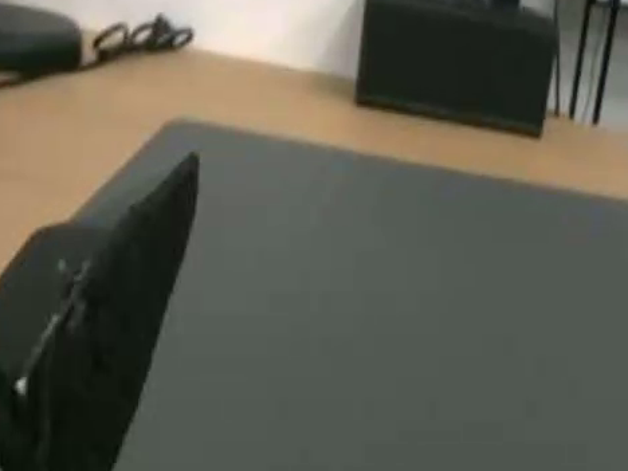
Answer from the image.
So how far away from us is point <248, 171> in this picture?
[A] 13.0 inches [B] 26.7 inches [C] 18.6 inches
[C]
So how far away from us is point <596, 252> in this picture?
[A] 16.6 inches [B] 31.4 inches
[A]
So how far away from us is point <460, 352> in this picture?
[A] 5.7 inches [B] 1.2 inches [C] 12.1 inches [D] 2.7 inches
[C]
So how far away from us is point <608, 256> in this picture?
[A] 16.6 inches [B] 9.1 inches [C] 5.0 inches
[A]
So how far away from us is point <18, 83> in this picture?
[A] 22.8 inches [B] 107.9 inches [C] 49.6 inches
[A]
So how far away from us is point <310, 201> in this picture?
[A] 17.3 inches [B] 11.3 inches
[A]
